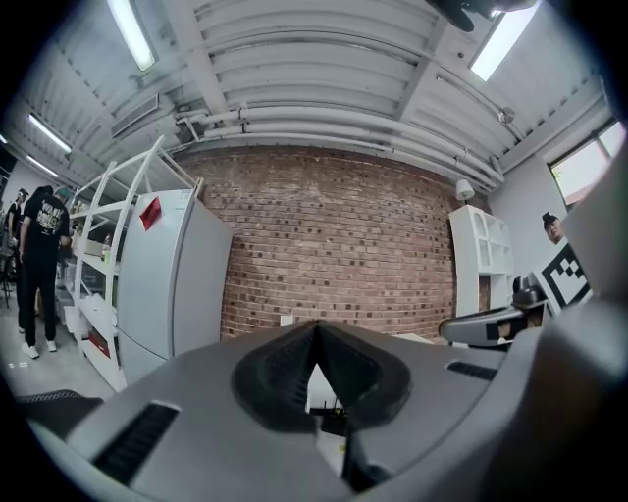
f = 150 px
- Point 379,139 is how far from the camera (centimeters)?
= 116.4
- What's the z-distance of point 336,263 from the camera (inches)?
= 45.5
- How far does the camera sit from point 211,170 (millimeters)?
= 1277
